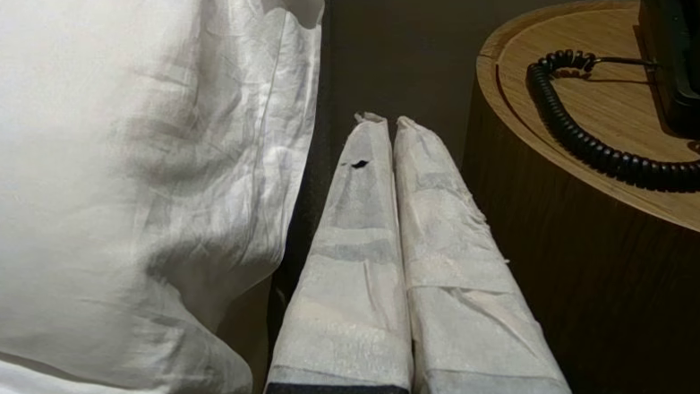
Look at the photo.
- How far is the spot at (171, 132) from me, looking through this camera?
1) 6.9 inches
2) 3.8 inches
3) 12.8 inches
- 3
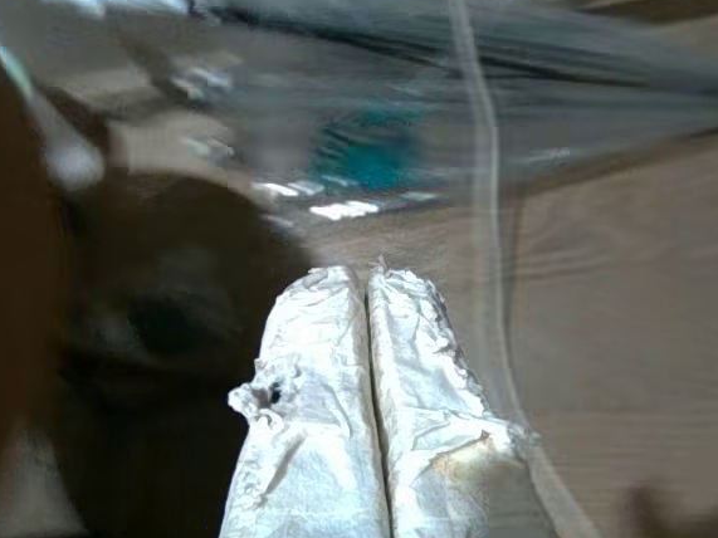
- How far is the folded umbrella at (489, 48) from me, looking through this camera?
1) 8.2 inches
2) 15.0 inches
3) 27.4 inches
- 3
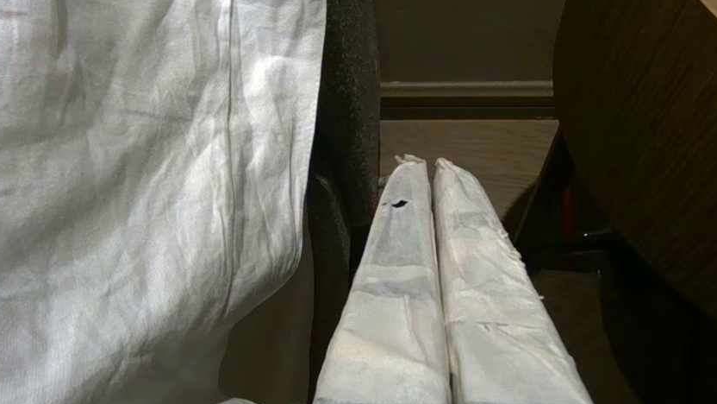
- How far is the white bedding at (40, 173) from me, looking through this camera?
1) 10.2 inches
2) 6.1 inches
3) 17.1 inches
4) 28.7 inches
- 2
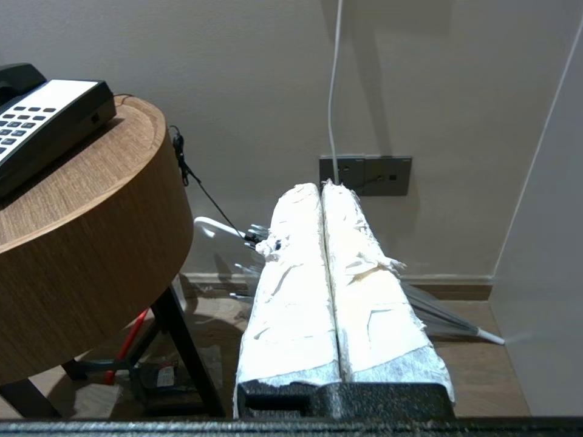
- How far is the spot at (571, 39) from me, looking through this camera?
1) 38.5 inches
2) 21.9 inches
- 2
